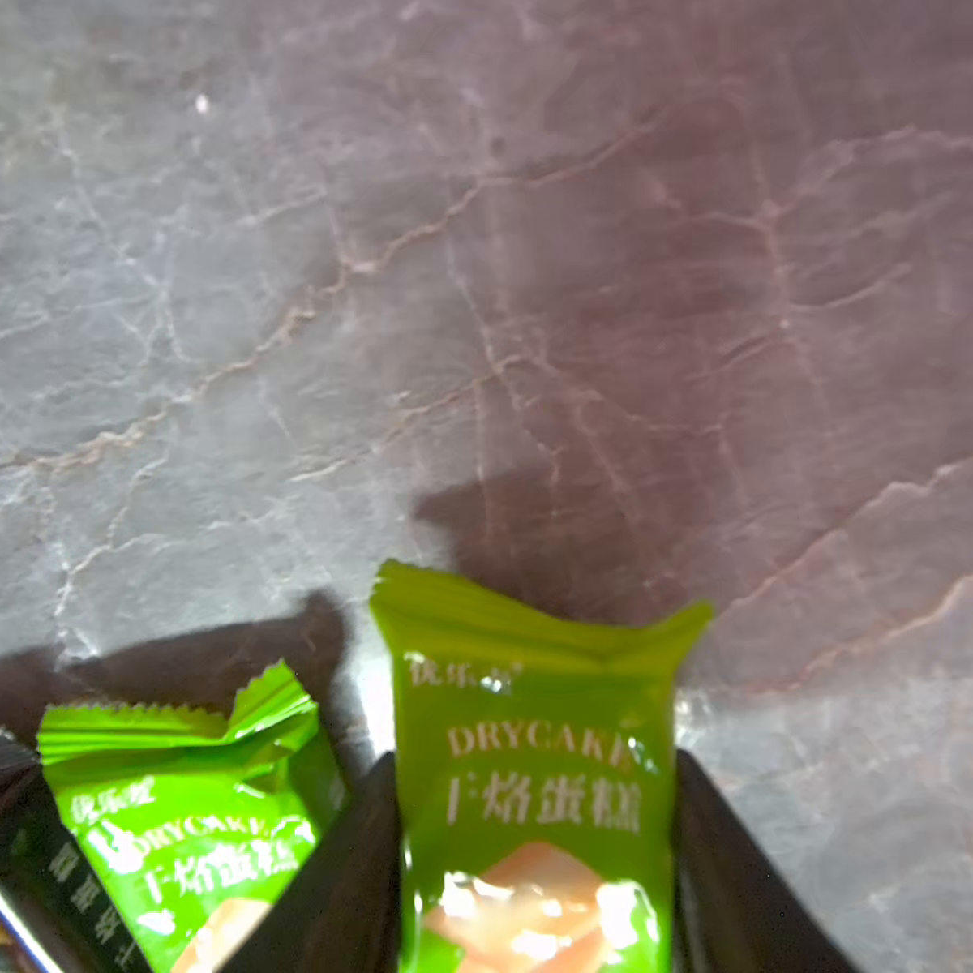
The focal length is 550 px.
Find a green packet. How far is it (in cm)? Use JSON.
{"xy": [533, 700], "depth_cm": 8.0}
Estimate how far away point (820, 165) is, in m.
0.082
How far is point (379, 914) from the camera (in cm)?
7.3
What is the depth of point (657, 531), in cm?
9.6
